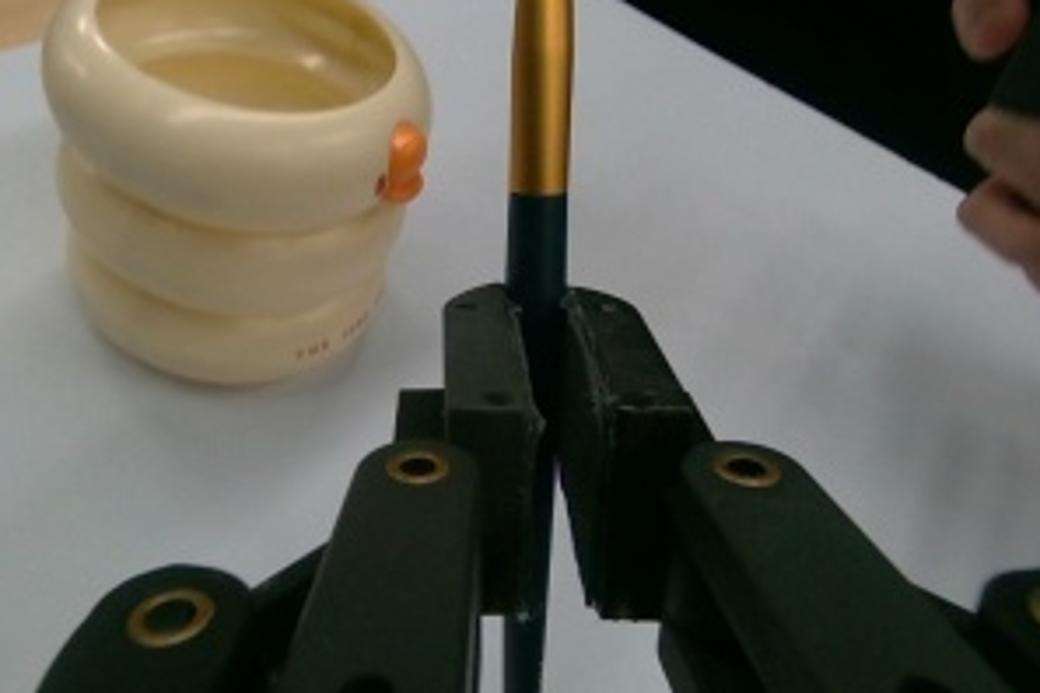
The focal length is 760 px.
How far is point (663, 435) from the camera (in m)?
0.07
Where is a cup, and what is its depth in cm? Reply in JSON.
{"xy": [232, 82], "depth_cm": 24.5}
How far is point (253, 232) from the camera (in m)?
0.20
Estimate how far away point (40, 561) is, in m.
0.20
